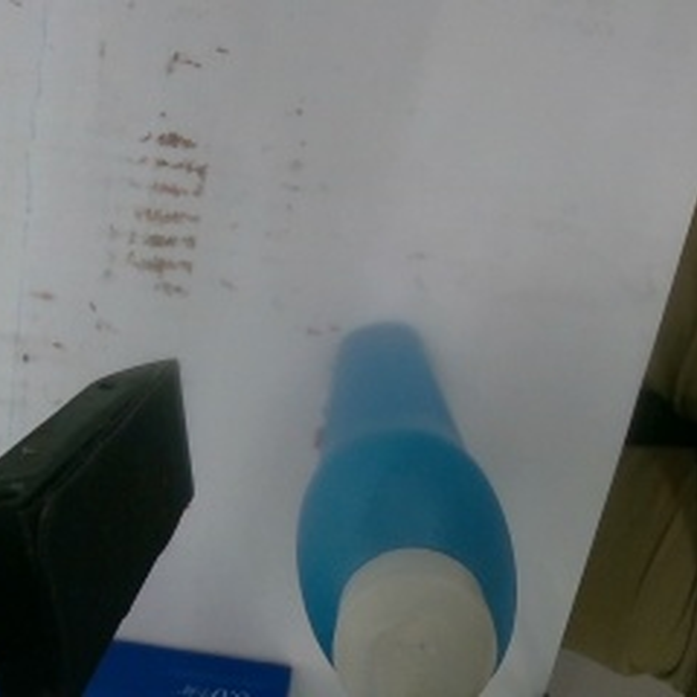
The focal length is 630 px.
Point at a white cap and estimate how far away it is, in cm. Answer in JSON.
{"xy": [416, 631], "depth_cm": 11.9}
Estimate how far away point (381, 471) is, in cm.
14.5
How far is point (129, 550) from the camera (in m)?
0.08
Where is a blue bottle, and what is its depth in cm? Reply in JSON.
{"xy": [408, 573], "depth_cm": 12.5}
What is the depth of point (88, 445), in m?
0.07
